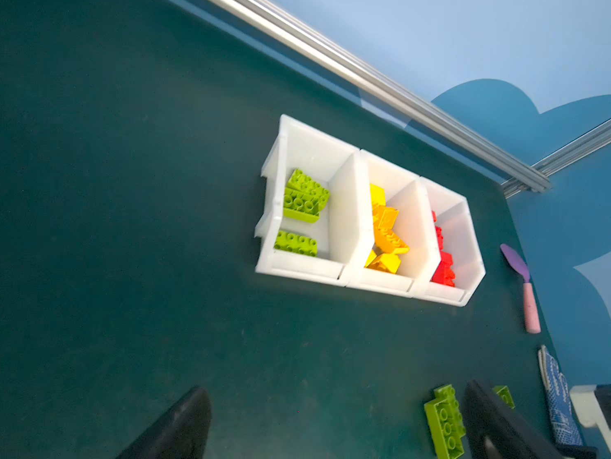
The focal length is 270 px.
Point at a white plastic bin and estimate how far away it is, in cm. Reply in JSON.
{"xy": [307, 149], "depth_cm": 38.3}
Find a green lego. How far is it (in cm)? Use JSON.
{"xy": [441, 410], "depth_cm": 38.3}
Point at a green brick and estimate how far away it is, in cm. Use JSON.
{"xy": [302, 182], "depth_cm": 40.4}
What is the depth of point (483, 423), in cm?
8.0
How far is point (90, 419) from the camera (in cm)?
22.0
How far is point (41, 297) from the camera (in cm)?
23.1
